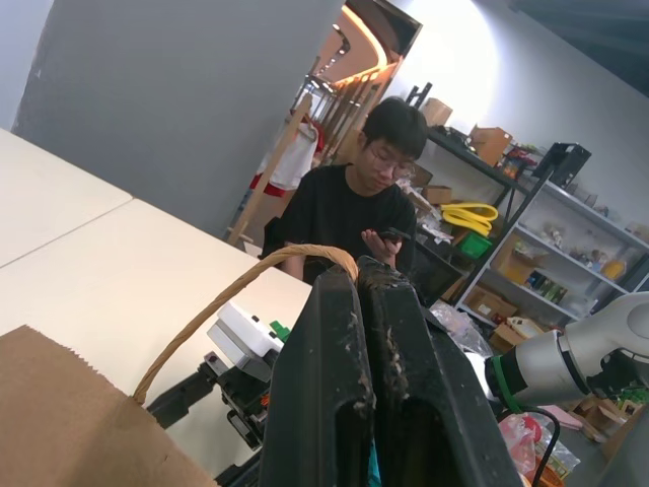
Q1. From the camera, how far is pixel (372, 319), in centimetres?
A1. 7.1 cm

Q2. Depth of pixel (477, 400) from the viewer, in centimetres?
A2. 6.0 cm

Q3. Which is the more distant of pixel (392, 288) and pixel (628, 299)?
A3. Pixel (628, 299)

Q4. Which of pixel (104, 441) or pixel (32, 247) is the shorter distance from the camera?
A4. Pixel (104, 441)

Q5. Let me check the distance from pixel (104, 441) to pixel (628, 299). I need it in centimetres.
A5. 38.4 cm

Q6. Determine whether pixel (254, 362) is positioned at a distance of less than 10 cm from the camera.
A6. No

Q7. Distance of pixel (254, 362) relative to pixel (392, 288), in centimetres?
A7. 20.4 cm

